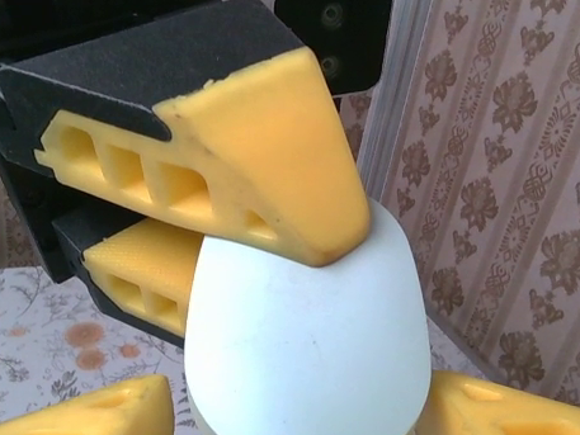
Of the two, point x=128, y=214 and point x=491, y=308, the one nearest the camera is point x=128, y=214.
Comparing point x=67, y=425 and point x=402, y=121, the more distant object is point x=402, y=121.
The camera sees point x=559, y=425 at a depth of 7.1 cm.
